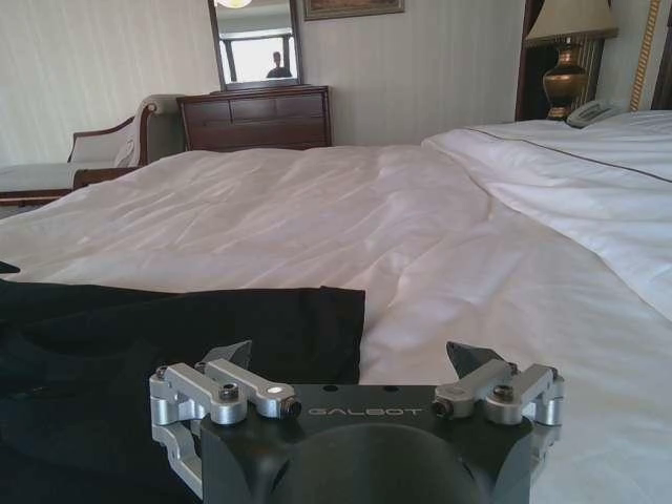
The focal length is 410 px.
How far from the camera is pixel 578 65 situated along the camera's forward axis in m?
2.172

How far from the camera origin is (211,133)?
3221 mm

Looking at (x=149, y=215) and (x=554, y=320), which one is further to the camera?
(x=149, y=215)

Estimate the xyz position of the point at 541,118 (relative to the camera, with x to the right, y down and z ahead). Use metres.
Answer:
(1.693, -1.114, 3.294)

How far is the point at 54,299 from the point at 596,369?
573mm

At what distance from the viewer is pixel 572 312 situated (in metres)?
0.433

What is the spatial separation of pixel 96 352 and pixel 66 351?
1.01 inches

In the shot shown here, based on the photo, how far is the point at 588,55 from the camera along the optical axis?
224.6 cm

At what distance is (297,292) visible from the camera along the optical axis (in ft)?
1.527

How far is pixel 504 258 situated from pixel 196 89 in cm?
362.0

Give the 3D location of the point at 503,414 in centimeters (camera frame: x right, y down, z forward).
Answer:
(5.2, 4.8, 12.4)

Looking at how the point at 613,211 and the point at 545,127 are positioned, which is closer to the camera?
the point at 613,211

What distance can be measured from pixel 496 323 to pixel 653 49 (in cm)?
220.1

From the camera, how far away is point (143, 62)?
3.492 meters

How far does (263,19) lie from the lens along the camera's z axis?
10.859 ft

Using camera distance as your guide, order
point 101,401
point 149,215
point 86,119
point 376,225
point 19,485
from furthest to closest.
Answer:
point 86,119 → point 149,215 → point 376,225 → point 101,401 → point 19,485

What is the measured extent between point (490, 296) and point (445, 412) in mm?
380

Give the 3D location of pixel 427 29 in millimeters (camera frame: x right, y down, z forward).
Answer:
(785, -1841, 3319)

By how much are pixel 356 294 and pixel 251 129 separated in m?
2.987

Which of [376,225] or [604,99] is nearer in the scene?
[376,225]

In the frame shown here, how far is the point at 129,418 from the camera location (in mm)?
298

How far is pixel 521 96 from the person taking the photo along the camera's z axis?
3.337 meters

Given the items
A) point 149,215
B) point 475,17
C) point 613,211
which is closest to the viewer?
point 613,211
